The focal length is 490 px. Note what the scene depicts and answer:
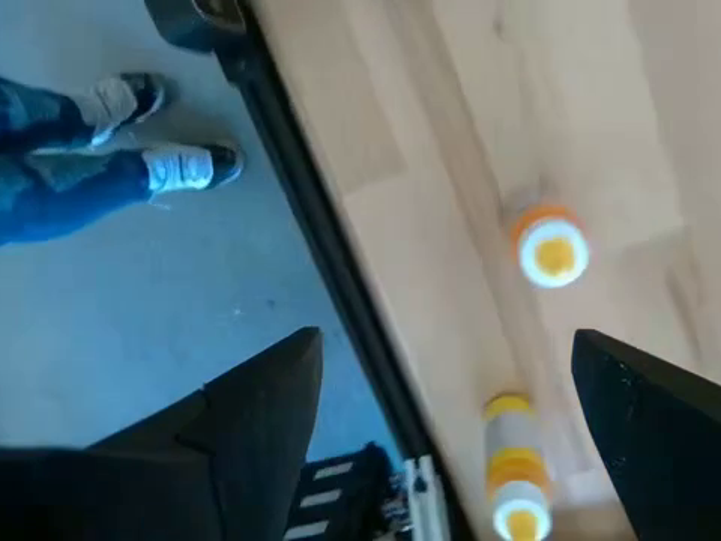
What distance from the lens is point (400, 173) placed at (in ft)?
0.973

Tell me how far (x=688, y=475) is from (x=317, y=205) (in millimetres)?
267

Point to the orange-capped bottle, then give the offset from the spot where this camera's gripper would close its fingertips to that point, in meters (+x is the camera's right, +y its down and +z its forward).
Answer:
[517,478], offset (0.059, 0.088, 0.133)

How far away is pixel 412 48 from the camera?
0.902ft

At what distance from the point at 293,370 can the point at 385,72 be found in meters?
0.238

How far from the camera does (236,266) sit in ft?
4.174

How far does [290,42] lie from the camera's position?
0.959 ft

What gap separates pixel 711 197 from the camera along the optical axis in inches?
10.04

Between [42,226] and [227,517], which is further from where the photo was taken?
[42,226]

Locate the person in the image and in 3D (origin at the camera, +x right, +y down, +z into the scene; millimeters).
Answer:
(33,181), at (-530, -146, 842)

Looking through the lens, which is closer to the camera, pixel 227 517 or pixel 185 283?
pixel 227 517

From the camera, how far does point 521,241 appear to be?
202mm

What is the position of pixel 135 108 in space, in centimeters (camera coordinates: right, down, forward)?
(-52.1, -37.8, 118.5)

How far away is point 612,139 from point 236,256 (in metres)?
1.100

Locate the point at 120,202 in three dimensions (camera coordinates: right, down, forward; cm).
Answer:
(-47.5, -13.7, 101.8)

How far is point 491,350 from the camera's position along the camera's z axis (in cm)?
31.4

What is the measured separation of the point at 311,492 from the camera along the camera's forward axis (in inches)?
20.96

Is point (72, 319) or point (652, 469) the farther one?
point (72, 319)

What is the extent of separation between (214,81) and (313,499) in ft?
3.296
